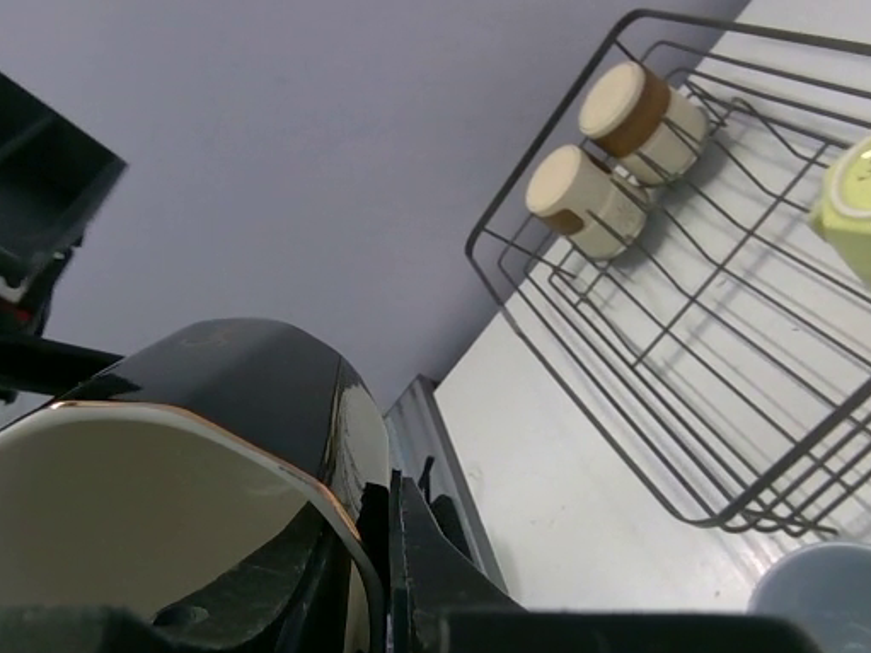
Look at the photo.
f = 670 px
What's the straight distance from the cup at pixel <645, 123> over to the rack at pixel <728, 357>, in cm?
Around 19.9cm.

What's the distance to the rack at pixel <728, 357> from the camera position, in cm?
Close to 49.9cm.

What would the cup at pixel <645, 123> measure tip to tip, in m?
0.104m or so.

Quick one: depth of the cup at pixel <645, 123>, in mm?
Close to 533mm.

